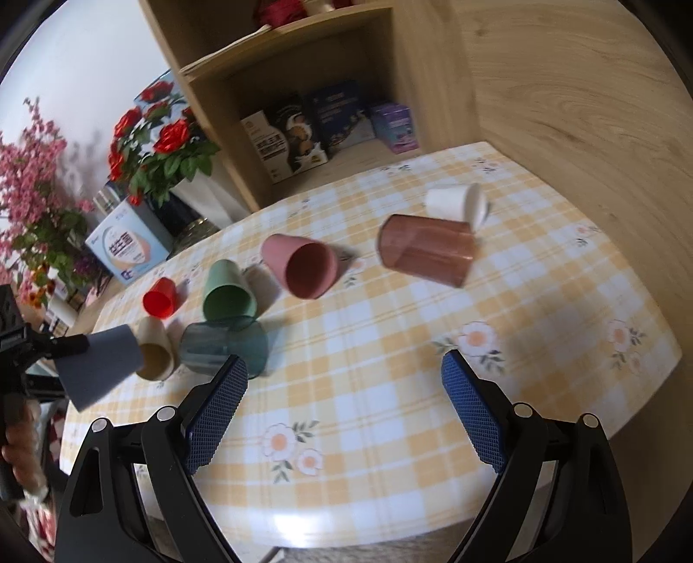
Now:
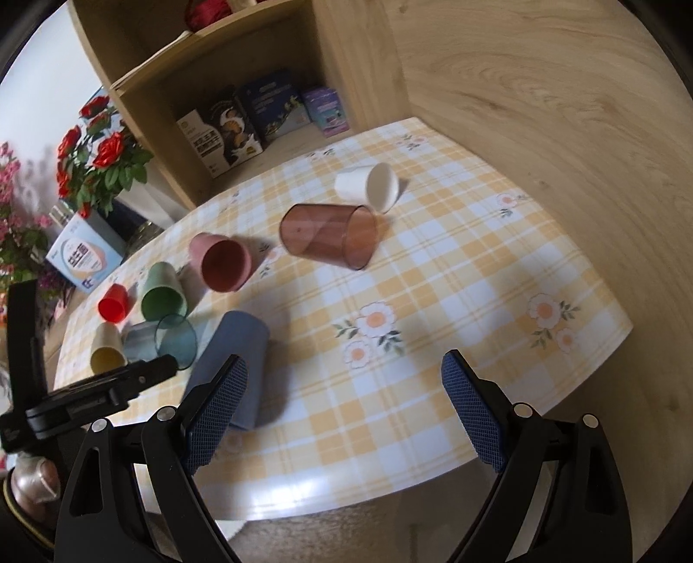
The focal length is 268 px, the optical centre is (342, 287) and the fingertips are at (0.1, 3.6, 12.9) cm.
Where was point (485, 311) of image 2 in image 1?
[573, 334]
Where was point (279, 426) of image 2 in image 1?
[371, 447]
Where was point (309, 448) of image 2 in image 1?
[404, 470]
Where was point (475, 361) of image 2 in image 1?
[566, 380]
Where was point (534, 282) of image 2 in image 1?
[610, 309]
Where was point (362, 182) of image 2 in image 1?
[458, 199]
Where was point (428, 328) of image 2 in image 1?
[526, 349]
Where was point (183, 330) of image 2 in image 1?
[252, 334]
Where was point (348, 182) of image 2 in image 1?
[442, 198]
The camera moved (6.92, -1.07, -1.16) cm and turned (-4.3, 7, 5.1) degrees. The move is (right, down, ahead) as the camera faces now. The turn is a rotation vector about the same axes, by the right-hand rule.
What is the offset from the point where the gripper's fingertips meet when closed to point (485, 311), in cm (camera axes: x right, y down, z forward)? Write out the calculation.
Same point in image 1: (573, 334)
Lens distortion: too large to triangulate
Depth by eye ≈ 22.5 cm
Right of the camera ≈ 13.5 cm
Down from the camera ≈ 2.2 cm
Offset = (right, down, depth) - fingertips = (13.5, 2.2, 22.5) - (0.1, 3.6, 12.9) = (13.4, -1.4, 9.6) cm
Would closing now pinch that exact spot? no
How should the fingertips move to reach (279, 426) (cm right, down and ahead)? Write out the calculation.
Same point in image 1: (371, 447)
Lens distortion: too large to triangulate
Depth by eye ≈ 21.9 cm
Right of the camera ≈ -5.8 cm
Down from the camera ≈ 12.8 cm
Offset = (right, down, depth) - fingertips = (-5.8, 12.8, 21.9) - (0.1, 3.6, 12.9) = (-5.9, 9.2, 9.0) cm
Would closing now pinch that exact spot? no
